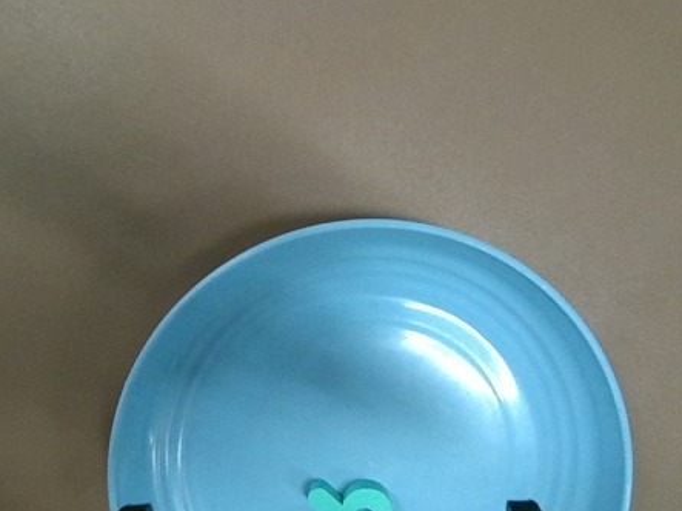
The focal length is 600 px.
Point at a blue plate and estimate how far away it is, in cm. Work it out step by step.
Location: (385, 337)
Endpoints: (110, 440), (630, 440)
Size in pixels = 630 - 110 = 520 px
Real size ~ 19.3 cm
Distance = focal length * real size / size in pixels = 600 * 19.3 / 520 = 22.3 cm
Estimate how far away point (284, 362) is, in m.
0.236
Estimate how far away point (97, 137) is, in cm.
22.9
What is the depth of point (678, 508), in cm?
25.5
